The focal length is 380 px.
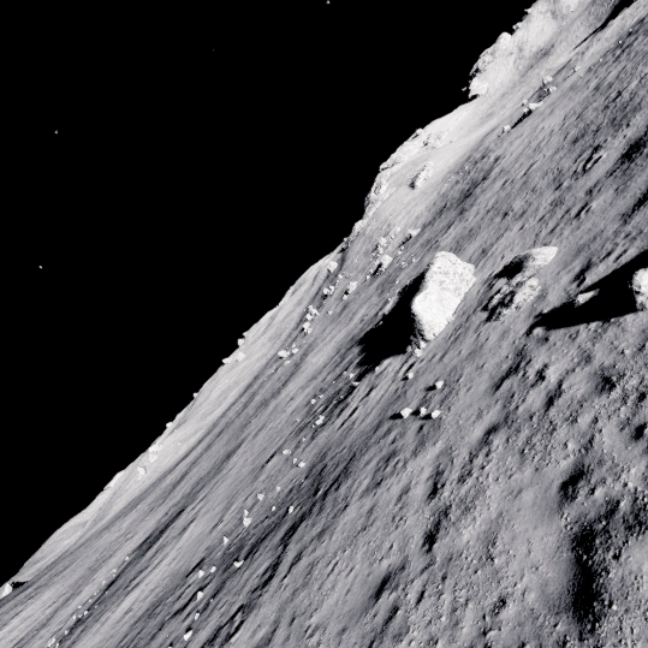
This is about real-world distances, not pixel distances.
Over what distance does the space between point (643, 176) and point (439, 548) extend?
45.7 feet

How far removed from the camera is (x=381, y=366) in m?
19.8

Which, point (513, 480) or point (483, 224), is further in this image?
point (483, 224)

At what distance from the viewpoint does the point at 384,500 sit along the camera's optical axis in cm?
992

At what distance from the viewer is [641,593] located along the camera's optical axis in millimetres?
4456

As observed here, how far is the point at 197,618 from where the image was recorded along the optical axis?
12908 millimetres

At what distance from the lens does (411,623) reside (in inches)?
254

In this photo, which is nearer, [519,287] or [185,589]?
[519,287]

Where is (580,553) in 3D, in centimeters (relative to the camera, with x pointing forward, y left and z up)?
(532, -351, -316)

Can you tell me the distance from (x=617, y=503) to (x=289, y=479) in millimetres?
13573

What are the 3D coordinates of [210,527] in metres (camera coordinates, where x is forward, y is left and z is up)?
(20.58, 6.12, -11.00)

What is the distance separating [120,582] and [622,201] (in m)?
36.0

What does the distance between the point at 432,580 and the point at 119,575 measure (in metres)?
32.4

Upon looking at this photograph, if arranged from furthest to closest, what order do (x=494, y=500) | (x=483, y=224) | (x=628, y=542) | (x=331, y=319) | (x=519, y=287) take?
1. (x=331, y=319)
2. (x=483, y=224)
3. (x=519, y=287)
4. (x=494, y=500)
5. (x=628, y=542)

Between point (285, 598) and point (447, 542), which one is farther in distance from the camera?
point (285, 598)

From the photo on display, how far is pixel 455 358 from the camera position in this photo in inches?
525

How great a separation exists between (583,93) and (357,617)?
4386 centimetres

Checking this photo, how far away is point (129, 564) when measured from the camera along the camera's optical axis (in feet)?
98.0

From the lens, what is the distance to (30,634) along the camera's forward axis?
120 ft

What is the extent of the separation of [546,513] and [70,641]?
32.3m

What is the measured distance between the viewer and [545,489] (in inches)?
257

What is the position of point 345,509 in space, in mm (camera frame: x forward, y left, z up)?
(11091, -619, -5365)

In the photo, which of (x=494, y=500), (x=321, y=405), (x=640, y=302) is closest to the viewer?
(x=494, y=500)
